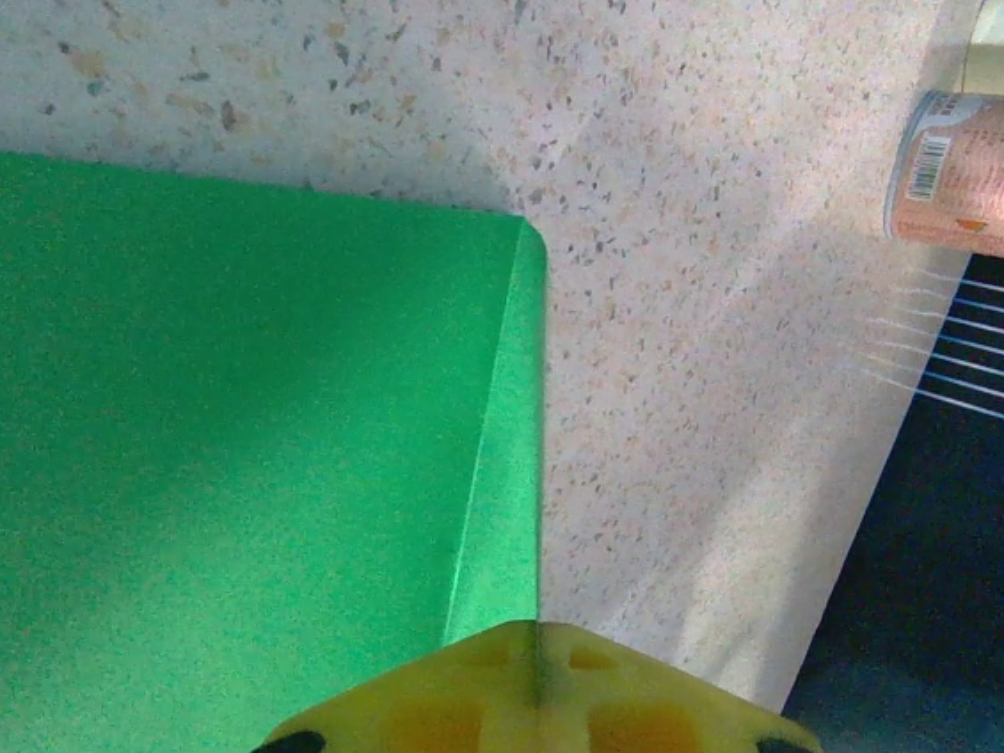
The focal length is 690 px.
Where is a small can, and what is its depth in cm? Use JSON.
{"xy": [983, 160], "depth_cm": 31.5}
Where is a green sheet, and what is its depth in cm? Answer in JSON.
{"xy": [253, 400], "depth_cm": 11.1}
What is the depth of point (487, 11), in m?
0.123
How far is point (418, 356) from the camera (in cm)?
13.4
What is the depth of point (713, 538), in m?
0.319
